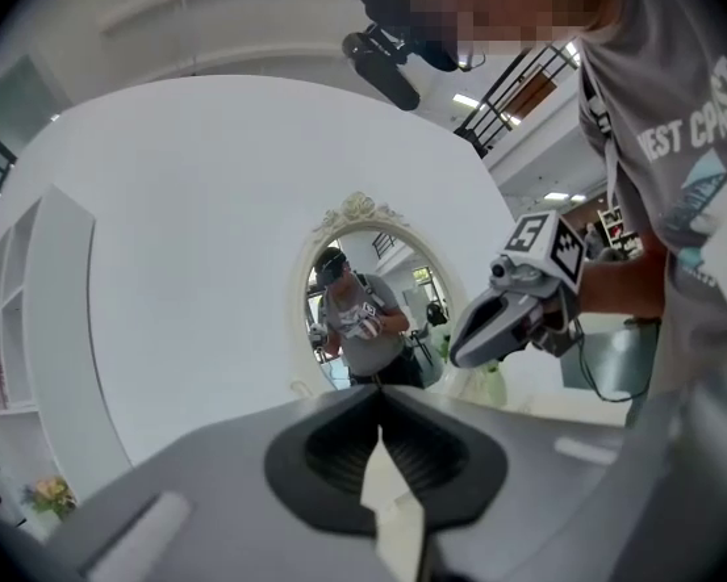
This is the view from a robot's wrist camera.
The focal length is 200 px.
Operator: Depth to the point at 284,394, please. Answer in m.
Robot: 0.449m.
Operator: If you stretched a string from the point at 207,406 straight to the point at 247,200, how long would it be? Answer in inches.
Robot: 22.8in.
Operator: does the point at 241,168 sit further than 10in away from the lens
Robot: Yes.
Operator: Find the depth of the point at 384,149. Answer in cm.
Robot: 67.7cm.
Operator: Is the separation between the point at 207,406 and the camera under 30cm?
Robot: No.
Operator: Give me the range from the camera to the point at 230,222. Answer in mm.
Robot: 477mm.
